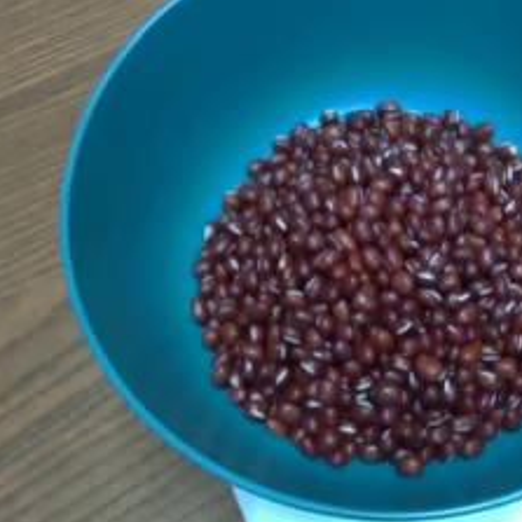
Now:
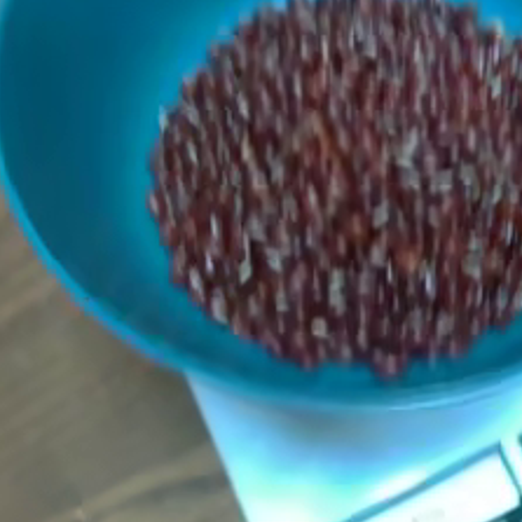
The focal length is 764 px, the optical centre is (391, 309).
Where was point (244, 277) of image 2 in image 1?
[279, 378]
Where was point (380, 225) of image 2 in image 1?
[403, 333]
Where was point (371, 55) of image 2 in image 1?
[396, 172]
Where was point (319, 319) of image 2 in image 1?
[347, 418]
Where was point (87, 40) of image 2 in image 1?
[145, 166]
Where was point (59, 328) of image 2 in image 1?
[105, 412]
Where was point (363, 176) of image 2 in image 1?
[389, 287]
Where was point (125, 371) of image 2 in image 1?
[164, 453]
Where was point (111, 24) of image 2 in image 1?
[165, 150]
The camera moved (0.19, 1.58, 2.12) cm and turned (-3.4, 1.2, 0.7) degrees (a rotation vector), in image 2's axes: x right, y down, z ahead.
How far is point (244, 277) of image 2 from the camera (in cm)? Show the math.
Match in image 1: (279, 378)
Lens distortion: small
Without the rotation = (279, 378) rotated by (3.4, -1.2, -0.7) degrees = (264, 334)
Parallax in y = 334 − 277 = 57 px
Pixels from centre = 334 − 309 = 25 px
Depth = (focal length × move down − pixels from centre × move ahead) / parallax = (764 × 1.58 − 25 × 2.12) / 57 = (1207.12 − 53) / 57 = 1154.12 / 57 = 20.2 cm
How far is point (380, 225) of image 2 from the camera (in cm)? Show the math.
Match in image 1: (403, 333)
Lens distortion: small
Without the rotation = (403, 333) rotated by (3.4, -1.2, -0.7) degrees = (387, 288)
Parallax in y = 288 − 225 = 63 px
Pixels from centre = 288 − 309 = -21 px
Depth = (focal length × move down − pixels from centre × move ahead) / parallax = (764 × 1.58 − (-21) × 2.12) / 63 = (1207.12 − (-44.52)) / 63 = 1251.64 / 63 = 19.9 cm
